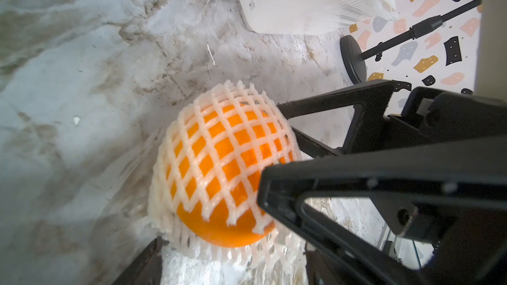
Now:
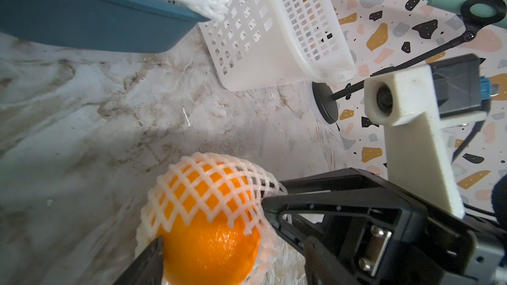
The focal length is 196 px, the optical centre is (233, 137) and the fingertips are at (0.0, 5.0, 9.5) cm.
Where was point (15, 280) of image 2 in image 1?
[49, 191]
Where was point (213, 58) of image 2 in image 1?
out of view
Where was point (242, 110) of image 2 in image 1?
[267, 57]
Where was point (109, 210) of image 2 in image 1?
[137, 138]
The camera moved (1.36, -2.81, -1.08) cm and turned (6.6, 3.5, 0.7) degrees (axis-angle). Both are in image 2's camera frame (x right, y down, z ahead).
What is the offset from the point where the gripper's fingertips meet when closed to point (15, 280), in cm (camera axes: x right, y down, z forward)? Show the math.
In image 1: (49, 191)
Lens distortion: small, but non-square pixels can throw off triangulation
Estimated depth: about 8.8 cm
Right of the camera: about -9.9 cm
Down from the camera: about 6.0 cm
From the fingertips = (right, down, depth) - fingertips = (-9.9, 6.0, 8.8) - (0.0, 5.0, 9.5) = (-9.9, 1.0, -0.7) cm
Is that point where the fingertips would close? no
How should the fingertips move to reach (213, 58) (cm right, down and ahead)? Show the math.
In image 1: out of view, so can't triangulate
Estimated depth: about 21.1 cm
Right of the camera: about -2.1 cm
Down from the camera: about -8.0 cm
From the fingertips = (right, down, depth) - fingertips = (-2.1, -8.0, 21.1) - (0.0, 5.0, 9.5) = (-2.1, -13.0, 11.6) cm
Is that point where the fingertips would close? no
